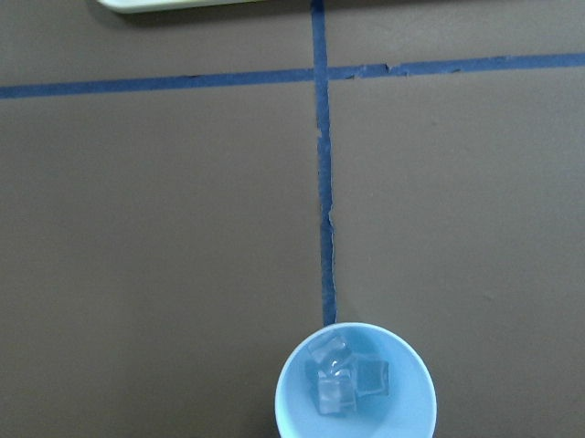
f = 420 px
I need the width of the ice at (335, 390). Give it in inches. Round it. 1
